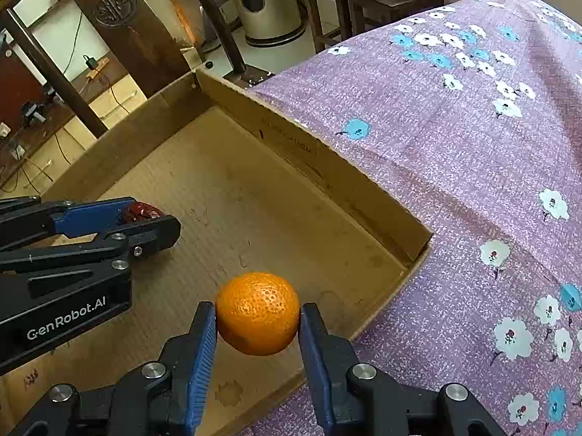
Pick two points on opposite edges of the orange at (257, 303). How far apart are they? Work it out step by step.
Real size ≈ 3.3 cm
Endpoints: (254, 356), (260, 271)
Apparent size = √((260 - 254)² + (356 - 271)²) = 85 px
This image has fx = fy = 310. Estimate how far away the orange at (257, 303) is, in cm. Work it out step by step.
Distance from the camera = focal length × real size / apparent size = 310 × 3.3 / 85 = 12.0 cm
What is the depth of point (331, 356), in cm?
8.7
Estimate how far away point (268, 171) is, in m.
0.199
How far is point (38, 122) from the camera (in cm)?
136.5
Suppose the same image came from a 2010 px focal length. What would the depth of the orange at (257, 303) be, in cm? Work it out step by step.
Distance from the camera = focal length × real size / apparent size = 2010 × 3.3 / 85 = 78.0 cm
